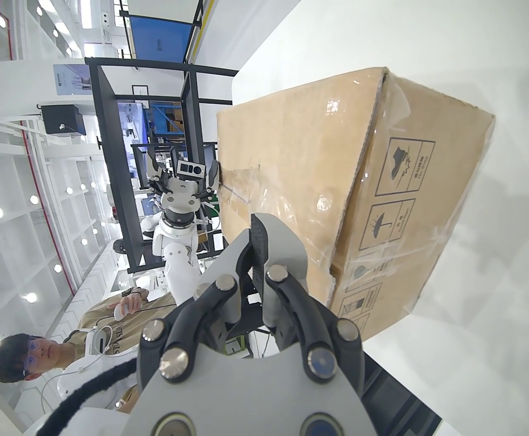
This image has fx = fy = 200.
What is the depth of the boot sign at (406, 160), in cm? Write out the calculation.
Actual size: about 3.3 cm
Endpoints: (398, 193), (413, 139)
Size in the image = sqrt((413 - 398)^2 + (193 - 139)^2) = 56 px
Distance = focal length * actual size / size in the image = 200 * 3.3 / 56 = 11.8 cm
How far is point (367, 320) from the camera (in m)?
0.190
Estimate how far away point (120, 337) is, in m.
0.854
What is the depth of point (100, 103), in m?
0.642
